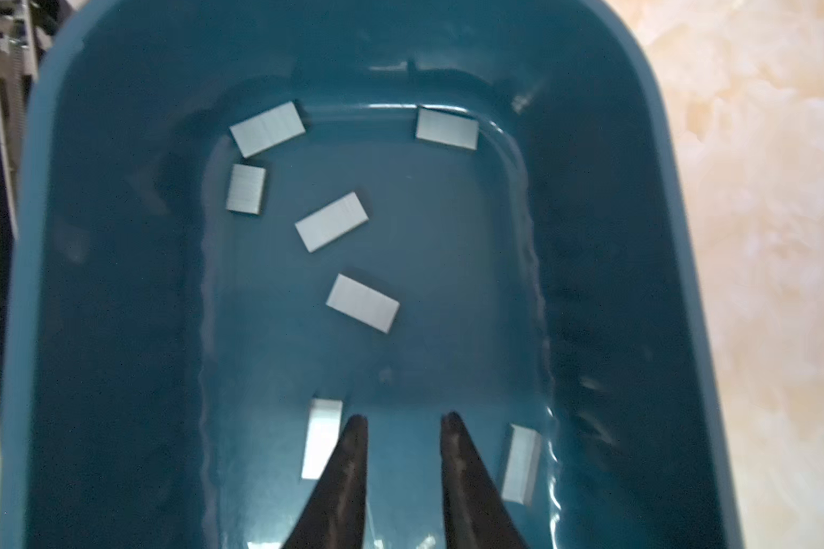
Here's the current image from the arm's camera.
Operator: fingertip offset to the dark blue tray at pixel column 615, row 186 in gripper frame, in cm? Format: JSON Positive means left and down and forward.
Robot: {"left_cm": -7.2, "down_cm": -4.5, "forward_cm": 5.1}
